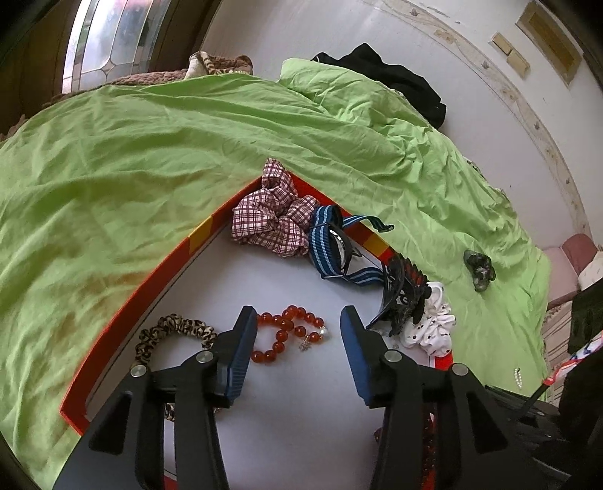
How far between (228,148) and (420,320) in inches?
10.77

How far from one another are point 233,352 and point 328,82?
567 millimetres

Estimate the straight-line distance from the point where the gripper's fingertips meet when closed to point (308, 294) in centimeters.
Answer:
5.3

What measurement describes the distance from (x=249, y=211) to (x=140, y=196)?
0.309ft

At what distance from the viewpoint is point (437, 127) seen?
0.535m

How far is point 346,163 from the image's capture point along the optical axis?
0.396 metres

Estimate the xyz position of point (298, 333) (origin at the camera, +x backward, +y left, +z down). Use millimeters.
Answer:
(-151, 1, 55)

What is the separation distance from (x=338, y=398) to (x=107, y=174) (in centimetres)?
24.3

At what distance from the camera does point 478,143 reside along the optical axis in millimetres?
569

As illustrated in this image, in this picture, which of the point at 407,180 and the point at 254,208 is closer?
the point at 254,208

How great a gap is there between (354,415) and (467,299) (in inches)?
13.73

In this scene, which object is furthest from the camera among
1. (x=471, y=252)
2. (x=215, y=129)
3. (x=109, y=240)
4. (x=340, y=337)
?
(x=471, y=252)

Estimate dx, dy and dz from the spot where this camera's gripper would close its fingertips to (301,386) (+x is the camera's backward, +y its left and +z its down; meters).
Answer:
(-0.001, -0.001, 0.052)

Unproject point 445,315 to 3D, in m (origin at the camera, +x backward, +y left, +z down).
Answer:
(-0.211, -0.160, 0.070)

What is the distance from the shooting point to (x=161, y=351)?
0.102 metres

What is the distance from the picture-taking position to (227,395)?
0.212 ft

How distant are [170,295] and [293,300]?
0.088 meters

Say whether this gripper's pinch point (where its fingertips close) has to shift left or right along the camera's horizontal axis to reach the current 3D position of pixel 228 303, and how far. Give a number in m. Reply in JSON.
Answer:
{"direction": "left", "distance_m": 0.046}

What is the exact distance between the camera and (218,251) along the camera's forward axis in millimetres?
164

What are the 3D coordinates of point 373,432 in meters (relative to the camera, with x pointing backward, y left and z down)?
(-0.129, -0.055, 0.136)

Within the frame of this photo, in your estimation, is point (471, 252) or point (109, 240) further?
point (471, 252)

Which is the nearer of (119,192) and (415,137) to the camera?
(119,192)

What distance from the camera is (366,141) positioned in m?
0.404

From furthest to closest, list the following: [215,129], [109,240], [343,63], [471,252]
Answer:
1. [343,63]
2. [471,252]
3. [215,129]
4. [109,240]

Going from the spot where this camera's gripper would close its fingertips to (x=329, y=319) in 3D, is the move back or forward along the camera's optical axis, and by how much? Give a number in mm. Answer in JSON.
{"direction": "forward", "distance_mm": 46}

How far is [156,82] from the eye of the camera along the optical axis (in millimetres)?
316

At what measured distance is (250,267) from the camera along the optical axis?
170 millimetres
